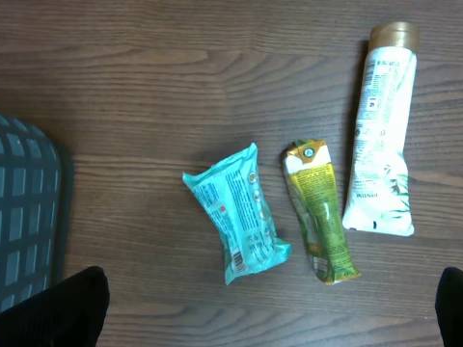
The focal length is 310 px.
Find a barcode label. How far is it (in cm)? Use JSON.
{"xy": [238, 260], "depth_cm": 31.9}
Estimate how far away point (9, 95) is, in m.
0.354
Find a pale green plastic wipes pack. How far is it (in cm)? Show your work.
Position in the image: (225, 188)
Edges: (219, 162), (264, 270)
Size in the image = sqrt((264 - 219)**2 + (270 - 162)**2) = 117 px
Physical size ~ 12.0 cm
Depth = focal length * physical size / size in the image = 310 * 12.0 / 117 = 31.8 cm
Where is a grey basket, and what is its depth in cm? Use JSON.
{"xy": [11, 234], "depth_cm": 24.7}
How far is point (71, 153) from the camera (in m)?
0.352
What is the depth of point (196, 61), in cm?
34.9
